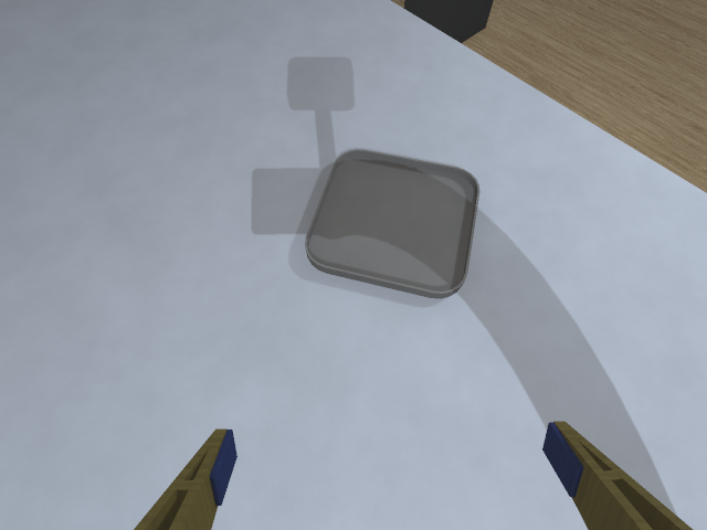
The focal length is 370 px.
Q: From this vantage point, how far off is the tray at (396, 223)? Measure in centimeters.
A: 41.0
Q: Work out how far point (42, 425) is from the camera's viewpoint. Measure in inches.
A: 13.0
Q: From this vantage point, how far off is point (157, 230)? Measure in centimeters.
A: 41.7
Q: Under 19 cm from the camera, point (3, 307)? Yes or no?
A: No.
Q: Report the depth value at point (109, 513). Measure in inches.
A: 11.7
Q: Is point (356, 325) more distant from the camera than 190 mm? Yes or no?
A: Yes.
